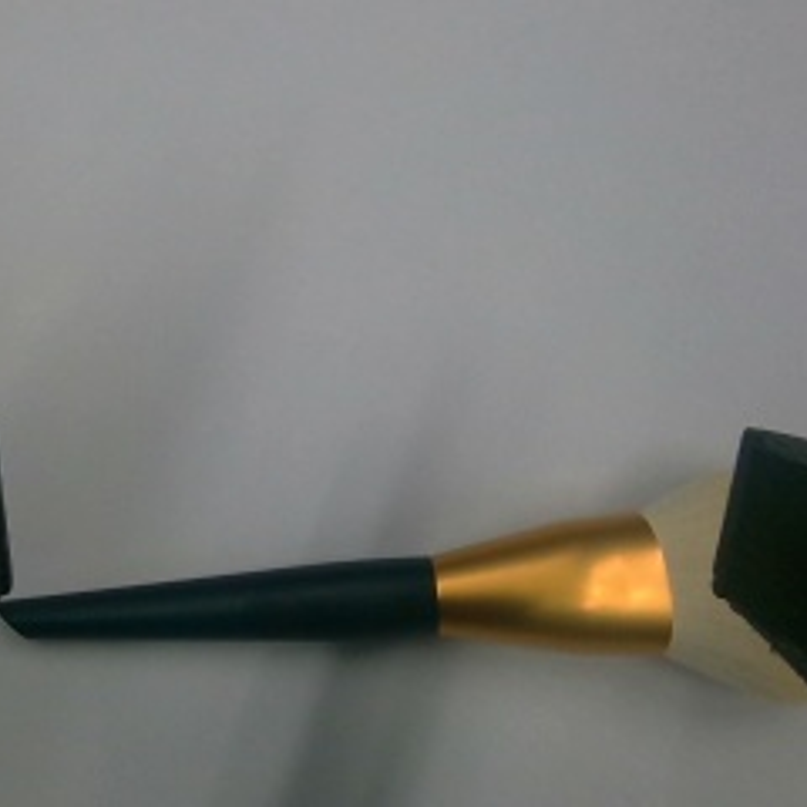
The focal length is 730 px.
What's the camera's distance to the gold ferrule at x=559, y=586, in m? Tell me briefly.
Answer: The distance between the lens and the gold ferrule at x=559, y=586 is 0.150 metres.
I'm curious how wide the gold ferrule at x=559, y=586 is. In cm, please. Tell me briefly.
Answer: The real-world width of the gold ferrule at x=559, y=586 is close to 2.5 centimetres.
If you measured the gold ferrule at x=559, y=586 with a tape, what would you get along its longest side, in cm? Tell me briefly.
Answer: The estimated length of the gold ferrule at x=559, y=586 is 4.6 centimetres.
